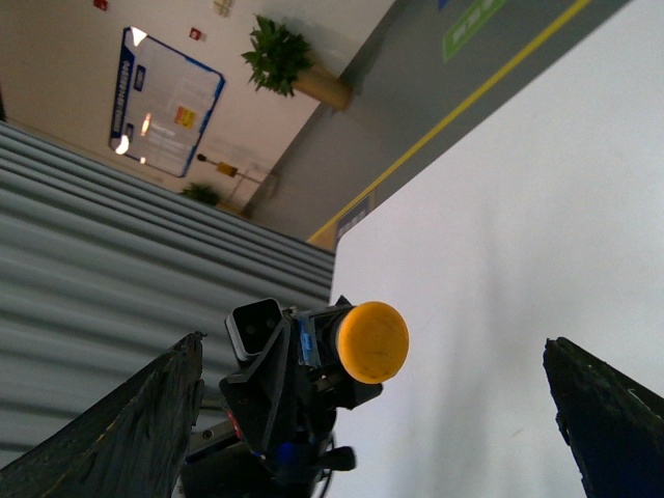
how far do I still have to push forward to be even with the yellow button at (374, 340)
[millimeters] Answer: ~51 millimeters
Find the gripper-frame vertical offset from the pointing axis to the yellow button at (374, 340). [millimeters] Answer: down 44 millimeters
